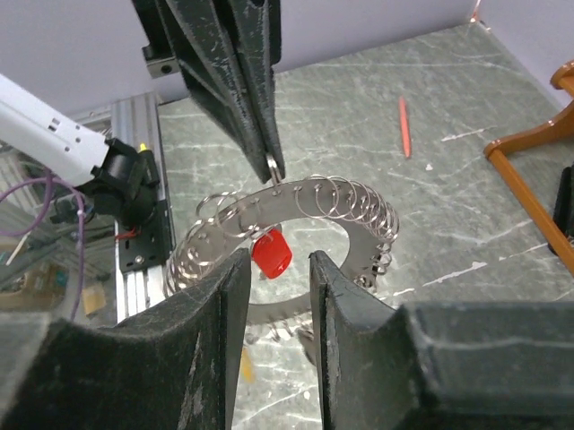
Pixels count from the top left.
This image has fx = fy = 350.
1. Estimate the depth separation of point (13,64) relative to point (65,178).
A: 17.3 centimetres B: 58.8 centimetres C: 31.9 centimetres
A
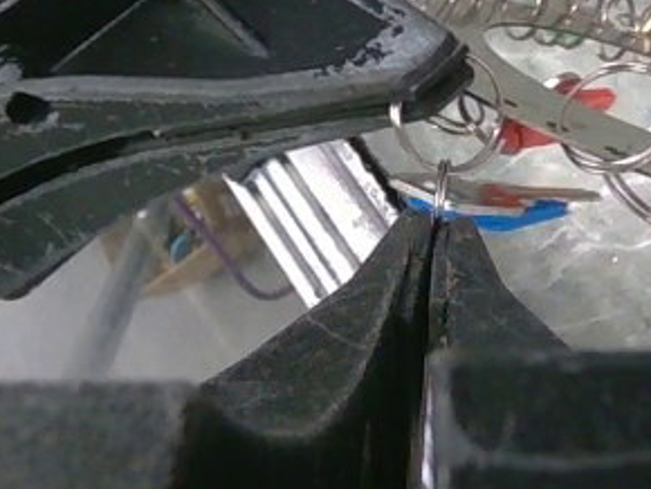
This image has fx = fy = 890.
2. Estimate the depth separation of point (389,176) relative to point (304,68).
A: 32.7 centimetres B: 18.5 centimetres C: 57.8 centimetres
A
